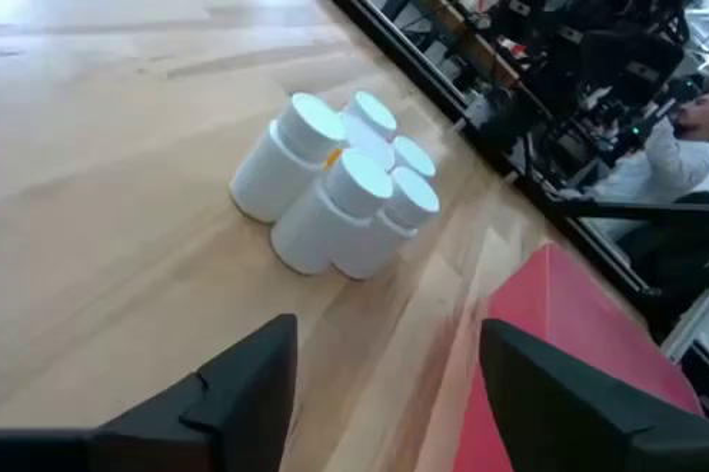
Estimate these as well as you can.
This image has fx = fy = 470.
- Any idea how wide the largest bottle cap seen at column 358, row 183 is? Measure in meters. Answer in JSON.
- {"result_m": 0.032}
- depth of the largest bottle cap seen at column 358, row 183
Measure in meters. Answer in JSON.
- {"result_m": 0.234}
